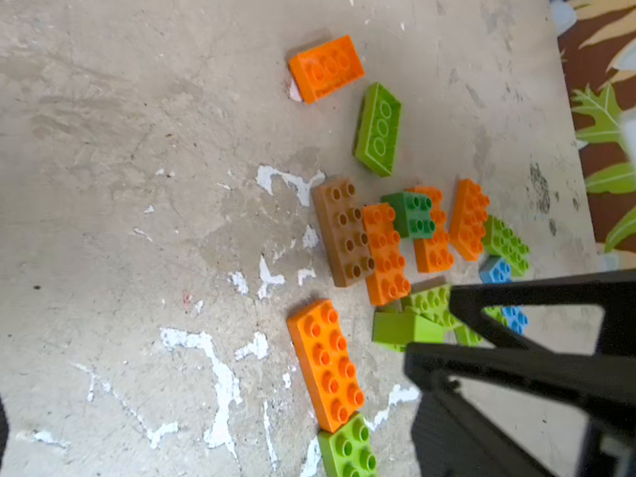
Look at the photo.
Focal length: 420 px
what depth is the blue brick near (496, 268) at 44.3 centimeters.
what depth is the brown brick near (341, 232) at 29.1 centimeters.
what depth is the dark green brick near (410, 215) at 33.7 centimeters.
